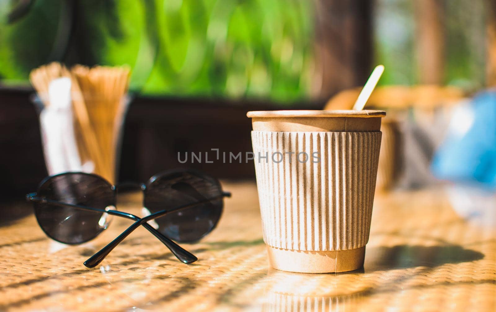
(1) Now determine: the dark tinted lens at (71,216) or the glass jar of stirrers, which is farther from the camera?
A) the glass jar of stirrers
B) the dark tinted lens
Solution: A
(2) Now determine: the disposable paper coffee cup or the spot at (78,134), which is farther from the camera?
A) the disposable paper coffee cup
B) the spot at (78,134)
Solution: B
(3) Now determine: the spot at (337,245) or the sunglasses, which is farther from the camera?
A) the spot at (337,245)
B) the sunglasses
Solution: B
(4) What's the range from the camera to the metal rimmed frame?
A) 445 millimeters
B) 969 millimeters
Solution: A
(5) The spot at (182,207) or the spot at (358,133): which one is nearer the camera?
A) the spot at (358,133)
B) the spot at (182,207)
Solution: A
